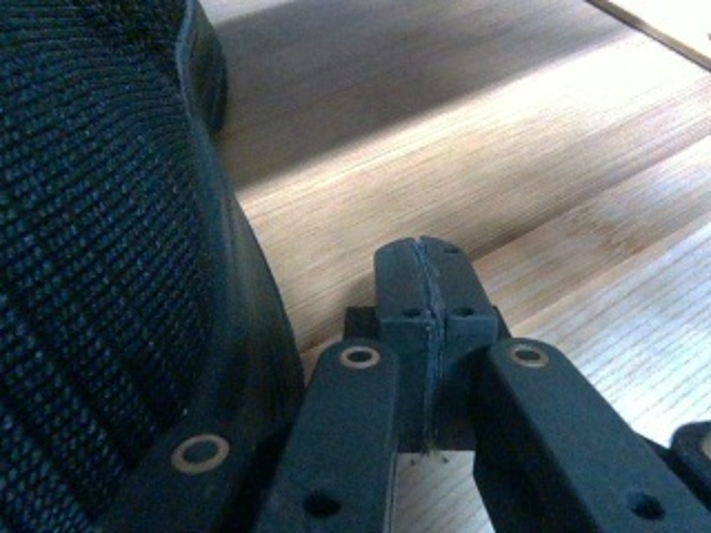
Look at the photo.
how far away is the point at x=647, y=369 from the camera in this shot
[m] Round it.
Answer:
0.11
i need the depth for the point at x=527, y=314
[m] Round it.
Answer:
0.11
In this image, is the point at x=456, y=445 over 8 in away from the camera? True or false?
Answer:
false
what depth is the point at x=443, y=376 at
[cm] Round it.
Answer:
8
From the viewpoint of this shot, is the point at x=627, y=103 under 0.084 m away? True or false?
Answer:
false
